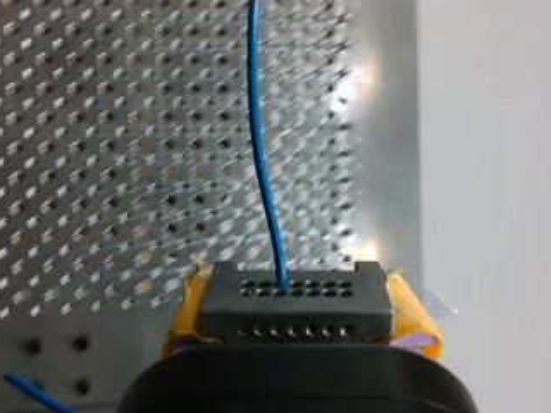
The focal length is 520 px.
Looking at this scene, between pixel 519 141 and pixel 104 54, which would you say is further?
pixel 519 141

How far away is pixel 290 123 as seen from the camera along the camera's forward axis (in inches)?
15.24

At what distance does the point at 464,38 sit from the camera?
41.7 cm

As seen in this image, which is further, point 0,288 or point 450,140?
point 450,140

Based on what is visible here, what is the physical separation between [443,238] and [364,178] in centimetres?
8.6

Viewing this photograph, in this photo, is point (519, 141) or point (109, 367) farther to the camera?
point (519, 141)

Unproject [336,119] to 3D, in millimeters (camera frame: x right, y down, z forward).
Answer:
(46, -66, 392)

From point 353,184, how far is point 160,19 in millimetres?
183

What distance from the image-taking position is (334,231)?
390 mm

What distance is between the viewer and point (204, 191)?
377mm

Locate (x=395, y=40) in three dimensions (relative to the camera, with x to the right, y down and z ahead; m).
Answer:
(0.092, -0.127, 0.400)

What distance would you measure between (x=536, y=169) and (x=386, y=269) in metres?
0.157

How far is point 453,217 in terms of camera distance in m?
0.417

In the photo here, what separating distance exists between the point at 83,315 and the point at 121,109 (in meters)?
0.147

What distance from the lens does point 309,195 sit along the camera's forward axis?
0.388 metres

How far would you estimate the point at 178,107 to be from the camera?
37.6cm

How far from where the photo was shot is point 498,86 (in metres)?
0.423
